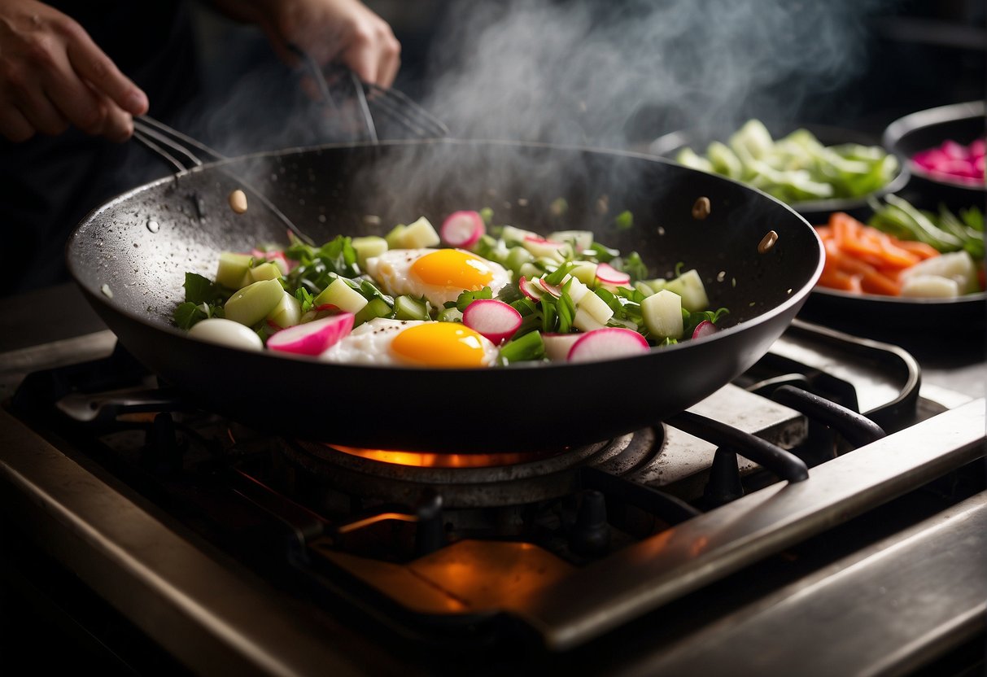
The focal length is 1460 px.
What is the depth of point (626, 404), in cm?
55.3
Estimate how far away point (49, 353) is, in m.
0.745
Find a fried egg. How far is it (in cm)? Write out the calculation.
Location: (412, 346)
Opposite edges: (322, 353), (495, 347)
Size in the image = √((495 − 322)² + (353 − 347)²) = 173 px
Physical size ≈ 7.2 cm
Distance = focal length × physical size ÷ size in the image = 1460 × 7.2 ÷ 173 = 60.8 cm
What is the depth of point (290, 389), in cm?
54.0
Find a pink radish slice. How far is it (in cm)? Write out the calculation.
Location: (312, 334)
Opposite edges: (268, 347), (352, 324)
Size in the image = √((352 − 268)² + (347 − 324)²) = 87 px
Physical size ≈ 3.7 cm
Distance = focal length × physical size ÷ size in the image = 1460 × 3.7 ÷ 87 = 62.1 cm
